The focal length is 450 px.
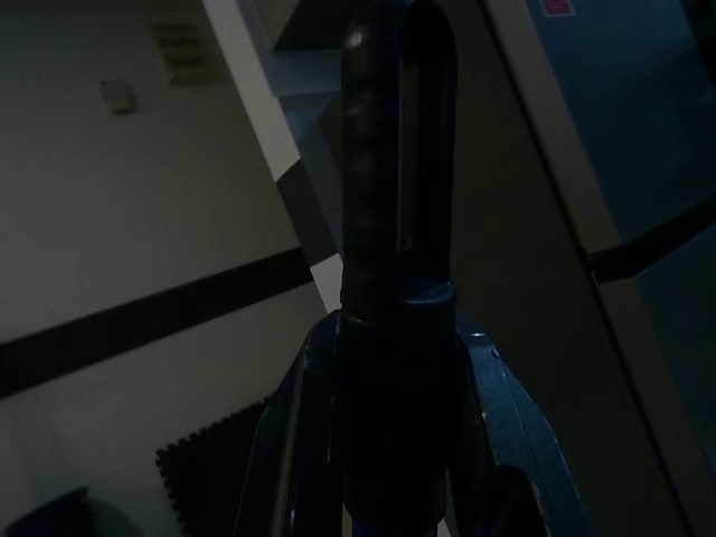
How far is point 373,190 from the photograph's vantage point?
70 mm

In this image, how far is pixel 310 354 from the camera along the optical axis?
69mm

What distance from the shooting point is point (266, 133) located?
3.077 ft

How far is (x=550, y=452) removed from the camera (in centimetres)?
6.2

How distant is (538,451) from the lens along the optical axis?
62mm

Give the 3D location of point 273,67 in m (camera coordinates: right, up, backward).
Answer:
(-0.173, 0.405, -0.879)

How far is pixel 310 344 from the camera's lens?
0.073 meters

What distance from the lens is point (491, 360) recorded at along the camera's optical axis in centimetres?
7.4

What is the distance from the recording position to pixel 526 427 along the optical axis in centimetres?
6.5

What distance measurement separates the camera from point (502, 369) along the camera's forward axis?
0.073 m
